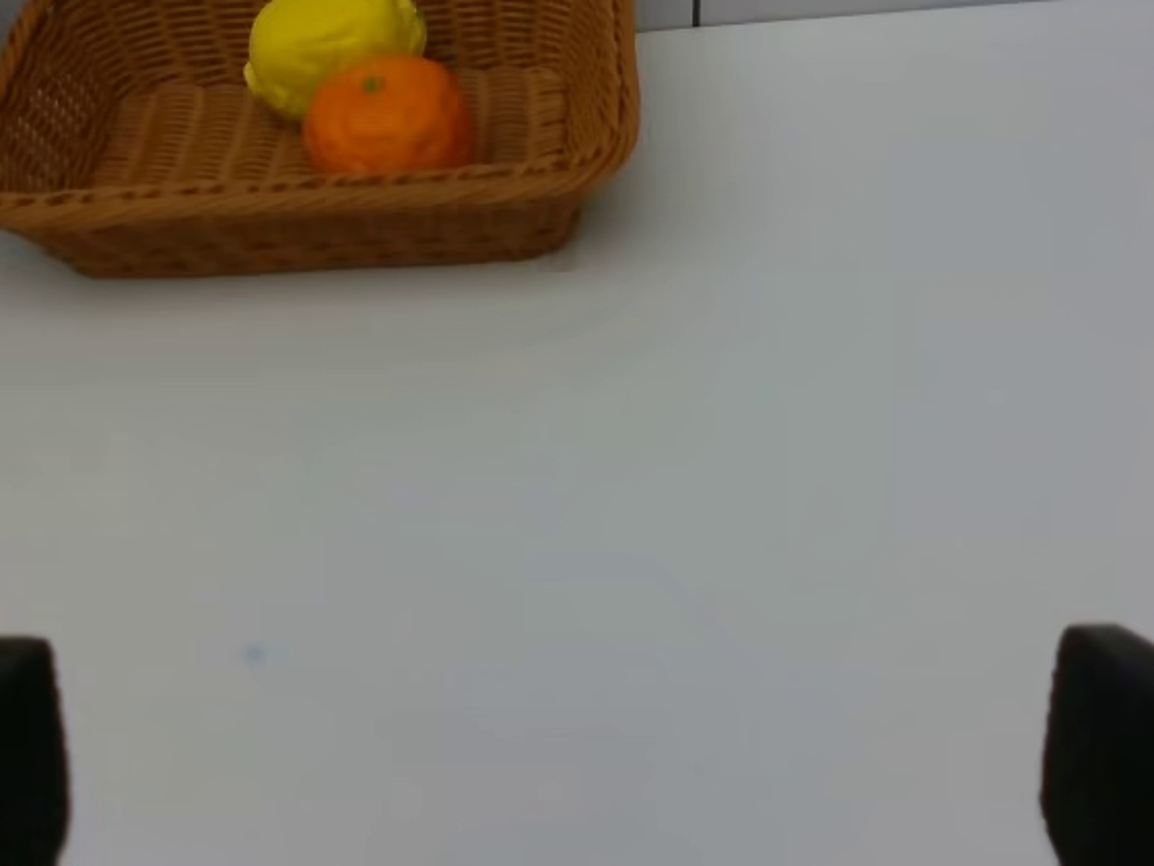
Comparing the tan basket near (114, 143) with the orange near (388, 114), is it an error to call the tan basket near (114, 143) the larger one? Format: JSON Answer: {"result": "no"}
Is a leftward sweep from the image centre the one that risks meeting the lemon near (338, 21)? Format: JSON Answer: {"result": "yes"}
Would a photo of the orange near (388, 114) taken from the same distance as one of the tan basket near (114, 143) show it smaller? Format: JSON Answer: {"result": "yes"}
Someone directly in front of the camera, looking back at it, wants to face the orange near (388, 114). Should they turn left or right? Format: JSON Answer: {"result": "right"}
